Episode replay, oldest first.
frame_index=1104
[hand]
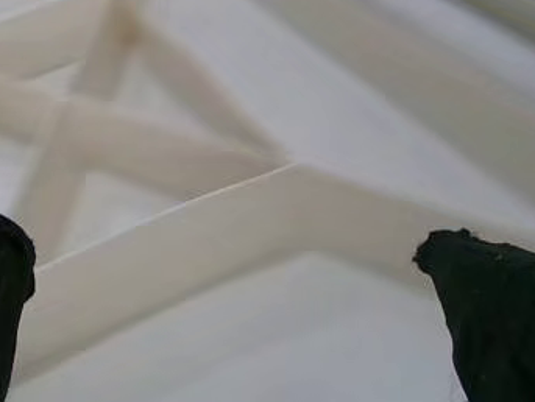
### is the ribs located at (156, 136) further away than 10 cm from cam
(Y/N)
Y

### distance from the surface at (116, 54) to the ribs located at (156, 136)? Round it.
It comes to 8 cm.

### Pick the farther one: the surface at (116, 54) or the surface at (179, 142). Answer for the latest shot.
The surface at (116, 54) is deeper.

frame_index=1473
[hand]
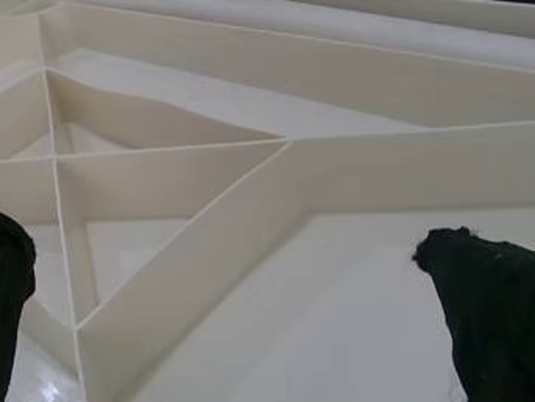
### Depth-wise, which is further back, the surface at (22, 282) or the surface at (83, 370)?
The surface at (83, 370), by depth.

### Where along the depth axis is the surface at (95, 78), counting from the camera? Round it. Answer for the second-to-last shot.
The depth is 27 cm.

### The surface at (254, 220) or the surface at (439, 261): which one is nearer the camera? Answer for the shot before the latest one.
The surface at (439, 261) is the nearer one.

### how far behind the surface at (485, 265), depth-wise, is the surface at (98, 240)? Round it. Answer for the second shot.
15 cm farther.

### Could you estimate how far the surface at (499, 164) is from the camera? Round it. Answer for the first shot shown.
Close to 22 cm.

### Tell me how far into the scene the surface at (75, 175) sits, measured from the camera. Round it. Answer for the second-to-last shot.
That's 24 cm.

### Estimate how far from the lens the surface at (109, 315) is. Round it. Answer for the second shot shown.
It's about 18 cm away.

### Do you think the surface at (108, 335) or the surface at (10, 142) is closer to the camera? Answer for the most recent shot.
Looks like the surface at (108, 335).

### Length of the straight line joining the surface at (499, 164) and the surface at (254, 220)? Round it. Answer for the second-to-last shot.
roughly 9 cm

